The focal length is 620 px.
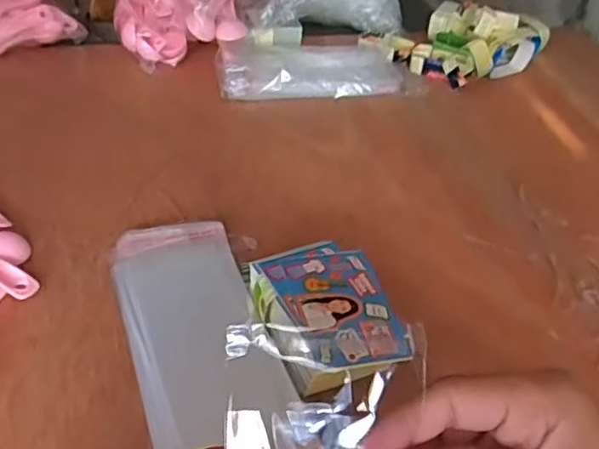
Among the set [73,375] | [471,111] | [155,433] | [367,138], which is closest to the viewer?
[155,433]

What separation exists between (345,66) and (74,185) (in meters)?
0.336

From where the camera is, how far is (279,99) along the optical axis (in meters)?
0.680

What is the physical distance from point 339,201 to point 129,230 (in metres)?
0.177

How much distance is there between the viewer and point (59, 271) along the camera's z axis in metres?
0.437

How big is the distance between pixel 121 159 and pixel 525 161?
389 millimetres

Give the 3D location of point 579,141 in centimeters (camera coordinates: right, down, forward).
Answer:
(29.8, -8.8, 66.3)

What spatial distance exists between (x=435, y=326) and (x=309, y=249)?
0.334 ft

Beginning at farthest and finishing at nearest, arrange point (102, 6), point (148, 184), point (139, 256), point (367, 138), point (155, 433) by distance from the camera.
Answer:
point (102, 6), point (367, 138), point (148, 184), point (139, 256), point (155, 433)

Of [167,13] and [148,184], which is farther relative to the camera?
[167,13]

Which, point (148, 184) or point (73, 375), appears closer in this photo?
point (73, 375)

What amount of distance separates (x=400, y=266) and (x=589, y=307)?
0.456ft

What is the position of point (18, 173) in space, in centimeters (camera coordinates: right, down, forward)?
(-24.3, -4.4, 53.8)

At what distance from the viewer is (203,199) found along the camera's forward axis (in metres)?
0.524

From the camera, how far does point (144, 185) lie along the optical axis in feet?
1.746

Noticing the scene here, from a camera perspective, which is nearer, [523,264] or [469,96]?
[523,264]

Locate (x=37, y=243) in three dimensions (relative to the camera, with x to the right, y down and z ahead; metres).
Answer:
(-0.192, 0.014, 0.459)

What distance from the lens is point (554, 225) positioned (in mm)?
536

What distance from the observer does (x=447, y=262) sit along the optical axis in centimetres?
48.4

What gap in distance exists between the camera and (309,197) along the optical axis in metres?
0.539

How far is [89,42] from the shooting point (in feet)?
2.500

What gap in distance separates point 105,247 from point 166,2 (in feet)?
1.219

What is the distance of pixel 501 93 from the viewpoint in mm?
748
